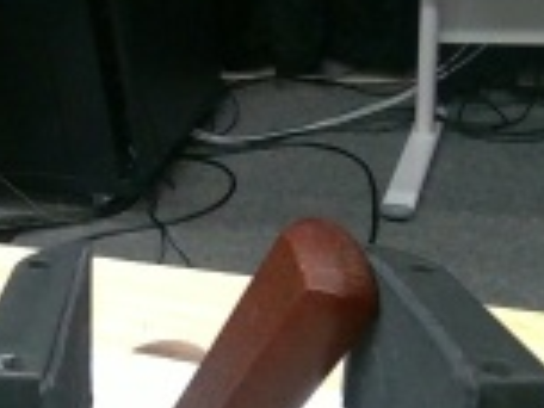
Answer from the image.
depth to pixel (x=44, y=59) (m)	1.50
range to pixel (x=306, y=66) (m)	2.34
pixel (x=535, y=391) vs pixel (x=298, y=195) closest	pixel (x=535, y=391)
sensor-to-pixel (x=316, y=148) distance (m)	2.00
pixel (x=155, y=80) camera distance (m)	1.71
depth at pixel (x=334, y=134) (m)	2.07
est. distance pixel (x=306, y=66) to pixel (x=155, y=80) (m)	0.74
